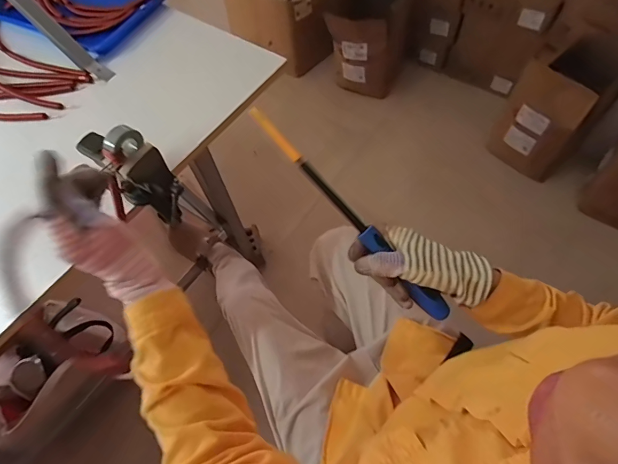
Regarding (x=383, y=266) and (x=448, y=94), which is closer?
(x=383, y=266)

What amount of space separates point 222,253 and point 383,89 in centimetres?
104.7

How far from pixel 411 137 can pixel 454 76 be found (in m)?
0.328

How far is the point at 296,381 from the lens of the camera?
0.597m

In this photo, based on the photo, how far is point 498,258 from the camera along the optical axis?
1.539 m

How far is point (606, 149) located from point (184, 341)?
5.296 feet

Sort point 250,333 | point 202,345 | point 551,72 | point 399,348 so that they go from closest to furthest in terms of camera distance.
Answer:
point 202,345
point 399,348
point 250,333
point 551,72

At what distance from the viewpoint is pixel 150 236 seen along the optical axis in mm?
1018

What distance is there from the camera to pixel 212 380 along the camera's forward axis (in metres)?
0.385

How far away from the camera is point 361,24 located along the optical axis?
1331mm

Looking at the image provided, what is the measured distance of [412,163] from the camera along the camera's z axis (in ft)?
5.260

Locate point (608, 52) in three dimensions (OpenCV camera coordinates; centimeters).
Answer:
(98.0, -58.6, 122.2)

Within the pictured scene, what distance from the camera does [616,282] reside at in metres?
1.390

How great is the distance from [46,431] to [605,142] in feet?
6.504

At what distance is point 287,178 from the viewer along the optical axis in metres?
1.551

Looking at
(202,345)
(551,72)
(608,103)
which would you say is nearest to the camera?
(202,345)

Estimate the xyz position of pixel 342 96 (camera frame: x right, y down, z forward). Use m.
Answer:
(0.143, -0.583, 1.628)

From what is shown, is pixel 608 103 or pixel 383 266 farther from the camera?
pixel 608 103

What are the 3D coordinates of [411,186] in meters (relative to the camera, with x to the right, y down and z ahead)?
(0.434, -0.193, 1.596)

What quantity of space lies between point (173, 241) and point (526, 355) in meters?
0.920

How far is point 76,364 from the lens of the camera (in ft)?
2.973

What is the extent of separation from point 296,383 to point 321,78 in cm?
134.6

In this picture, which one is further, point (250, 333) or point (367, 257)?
point (250, 333)
